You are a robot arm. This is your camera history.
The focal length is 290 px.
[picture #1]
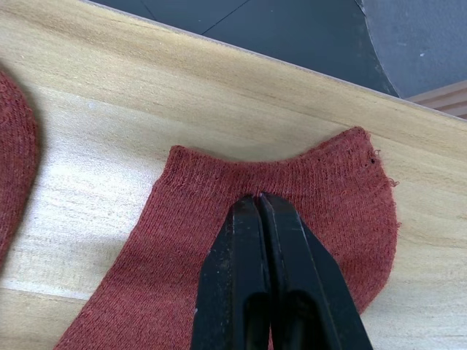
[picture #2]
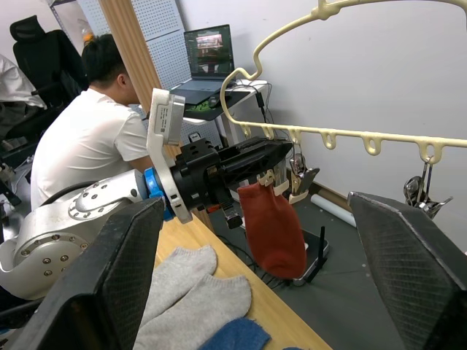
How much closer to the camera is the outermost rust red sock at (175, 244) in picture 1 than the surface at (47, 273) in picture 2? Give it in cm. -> 11.9 centimetres
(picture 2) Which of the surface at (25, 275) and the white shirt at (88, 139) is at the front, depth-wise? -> The surface at (25, 275)
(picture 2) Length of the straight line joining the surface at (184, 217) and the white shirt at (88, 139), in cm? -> 69.1 centimetres
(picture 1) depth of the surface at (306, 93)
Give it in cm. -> 11.3 centimetres
